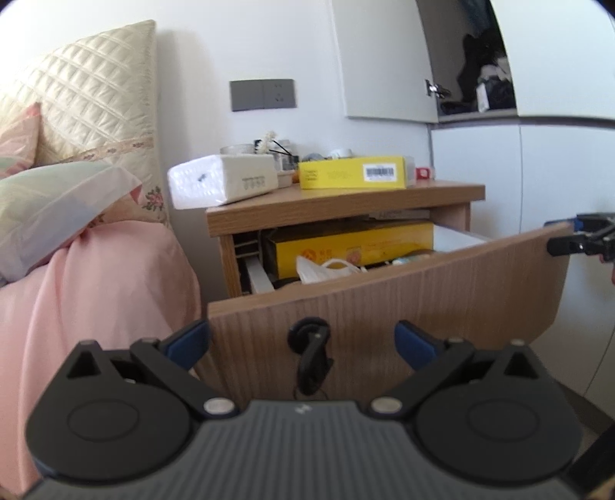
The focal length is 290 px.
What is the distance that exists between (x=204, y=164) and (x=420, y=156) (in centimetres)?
79.2

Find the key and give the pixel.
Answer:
(313, 358)

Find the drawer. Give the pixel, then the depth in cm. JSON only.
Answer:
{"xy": [384, 292], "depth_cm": 14.2}

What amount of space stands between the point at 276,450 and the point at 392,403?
0.100ft

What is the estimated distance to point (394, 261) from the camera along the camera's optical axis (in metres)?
0.400

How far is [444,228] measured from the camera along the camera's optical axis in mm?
425

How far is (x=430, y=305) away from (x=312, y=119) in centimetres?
70.0

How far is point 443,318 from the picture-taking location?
160 millimetres

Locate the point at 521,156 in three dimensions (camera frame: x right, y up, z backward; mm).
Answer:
(558, 255, -545)

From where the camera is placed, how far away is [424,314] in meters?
0.154

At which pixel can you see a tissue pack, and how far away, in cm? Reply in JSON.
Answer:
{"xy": [223, 181], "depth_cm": 30.1}

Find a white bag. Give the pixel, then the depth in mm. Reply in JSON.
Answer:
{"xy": [327, 267], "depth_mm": 349}

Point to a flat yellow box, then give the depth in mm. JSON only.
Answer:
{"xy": [352, 177], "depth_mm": 368}

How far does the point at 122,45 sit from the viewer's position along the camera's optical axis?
40.6 cm

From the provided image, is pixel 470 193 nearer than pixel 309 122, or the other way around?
pixel 470 193

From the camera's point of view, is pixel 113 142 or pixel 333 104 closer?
pixel 113 142

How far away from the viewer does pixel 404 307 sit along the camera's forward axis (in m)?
0.148

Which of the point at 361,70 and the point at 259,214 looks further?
the point at 361,70

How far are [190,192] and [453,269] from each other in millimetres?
293

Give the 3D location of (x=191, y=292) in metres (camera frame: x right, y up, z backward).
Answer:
(-0.187, -0.061, -0.439)

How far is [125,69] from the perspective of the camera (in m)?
0.424

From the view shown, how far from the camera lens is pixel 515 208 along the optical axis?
0.604 metres
